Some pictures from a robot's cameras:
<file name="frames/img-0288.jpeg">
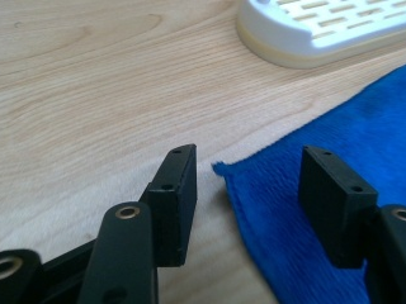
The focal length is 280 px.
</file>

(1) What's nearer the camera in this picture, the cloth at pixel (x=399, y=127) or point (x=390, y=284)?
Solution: point (x=390, y=284)
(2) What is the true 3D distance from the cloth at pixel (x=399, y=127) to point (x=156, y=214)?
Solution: 5.5 inches
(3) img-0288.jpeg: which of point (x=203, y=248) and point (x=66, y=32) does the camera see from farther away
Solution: point (x=66, y=32)
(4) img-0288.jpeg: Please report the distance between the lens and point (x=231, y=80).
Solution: 5.9 inches
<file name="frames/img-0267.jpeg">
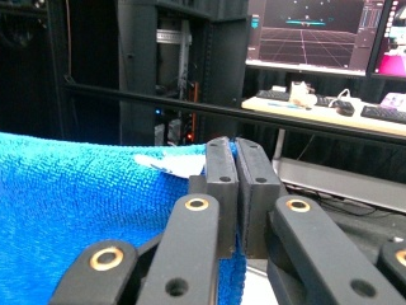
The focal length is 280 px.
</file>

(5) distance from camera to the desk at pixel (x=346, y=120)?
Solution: 39.4 inches
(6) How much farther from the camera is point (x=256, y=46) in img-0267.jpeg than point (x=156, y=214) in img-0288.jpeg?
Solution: 51.7 inches
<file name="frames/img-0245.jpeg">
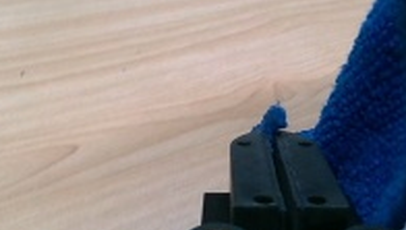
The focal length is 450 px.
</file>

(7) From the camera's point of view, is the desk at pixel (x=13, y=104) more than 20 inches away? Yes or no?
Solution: no
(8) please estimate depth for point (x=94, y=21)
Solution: 10.6 inches
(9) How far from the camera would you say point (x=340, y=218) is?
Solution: 3.0 inches
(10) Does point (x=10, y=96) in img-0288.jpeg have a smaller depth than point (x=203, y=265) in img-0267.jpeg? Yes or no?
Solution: no
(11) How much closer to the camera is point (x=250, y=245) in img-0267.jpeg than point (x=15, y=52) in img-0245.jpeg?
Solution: 6.3 inches
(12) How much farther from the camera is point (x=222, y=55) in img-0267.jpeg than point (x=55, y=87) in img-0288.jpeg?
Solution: 59.1 inches
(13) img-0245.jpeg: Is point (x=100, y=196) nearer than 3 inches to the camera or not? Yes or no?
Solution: no
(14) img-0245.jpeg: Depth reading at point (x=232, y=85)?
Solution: 9.2 inches
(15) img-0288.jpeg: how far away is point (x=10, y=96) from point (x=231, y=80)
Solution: 4.3 inches
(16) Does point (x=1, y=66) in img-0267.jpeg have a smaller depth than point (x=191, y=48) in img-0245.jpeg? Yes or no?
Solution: no
